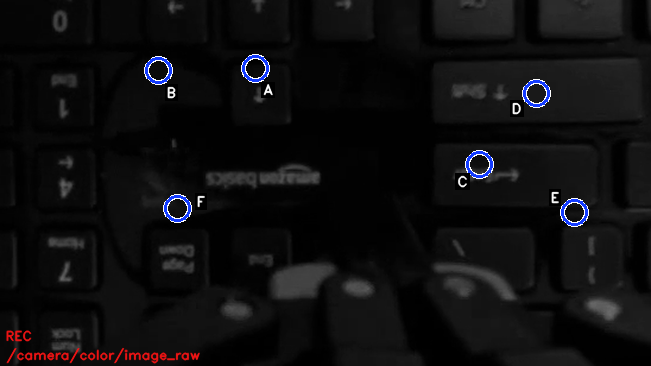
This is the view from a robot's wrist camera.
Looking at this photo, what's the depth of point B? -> 7.8 inches
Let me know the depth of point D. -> 8.1 inches
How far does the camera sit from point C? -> 8.1 inches
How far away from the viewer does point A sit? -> 7.8 inches
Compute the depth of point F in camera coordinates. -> 7.9 inches
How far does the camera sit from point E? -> 8.3 inches
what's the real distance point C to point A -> 2.2 inches
